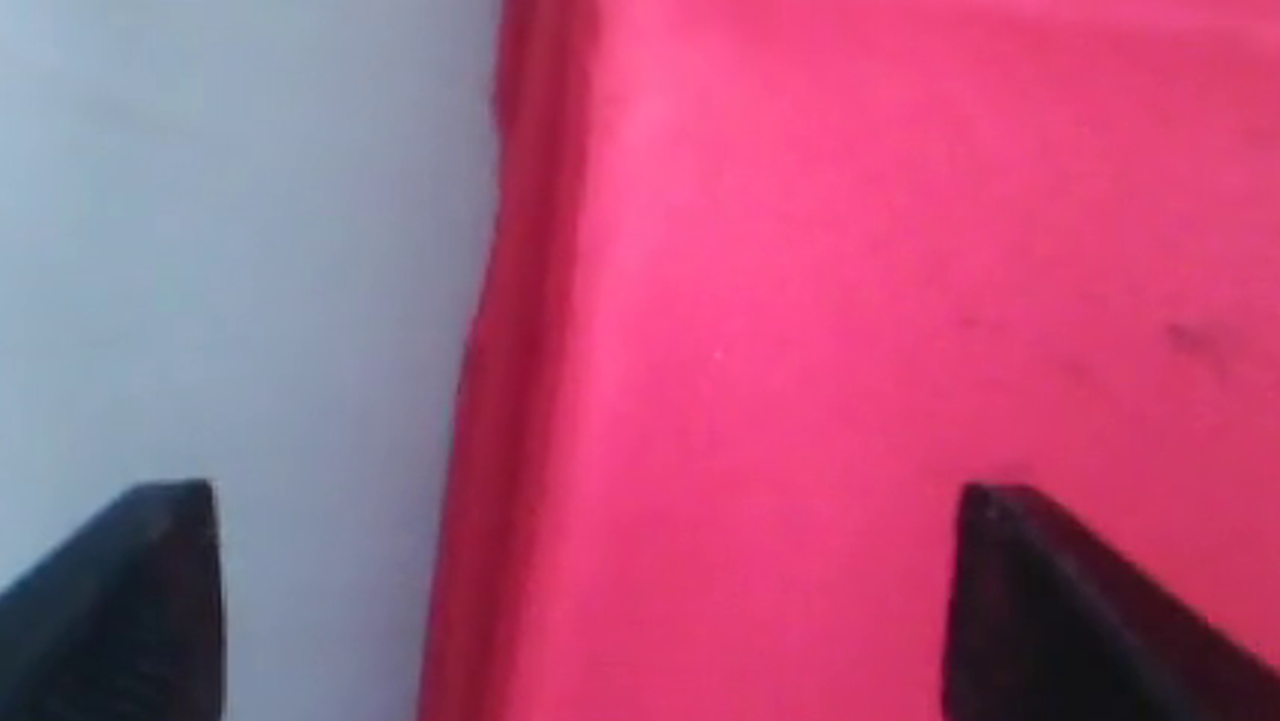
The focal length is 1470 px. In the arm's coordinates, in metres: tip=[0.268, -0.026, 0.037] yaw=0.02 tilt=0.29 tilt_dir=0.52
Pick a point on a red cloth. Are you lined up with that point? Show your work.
Red cloth: at (1021, 82)
Where the gripper would land: (479, 378)
Error right in the picture: about 0.067 m
Error up in the picture: about 0.032 m
Picture right, in the arm's axes = (cos(yaw), sin(yaw)) = (cos(0.02), sin(0.02)) = (1.000, 0.020)
Picture up, in the arm's axes = (-sin(yaw), cos(yaw)) = (-0.020, 1.000)
Move = error right * picture right + error up * picture up = 0.067 * (1.000, 0.020) + 0.032 * (-0.020, 1.000) = (0.066, 0.033) m
Target = tip + move = (0.268, -0.026) + (0.066, 0.033) = (0.334, 0.007) m
Distance to move = sqrt(0.066^2 + 0.033^2) = 0.074 m
Lined up (within 0.02 m)? 0.074 >= 0.02, so no
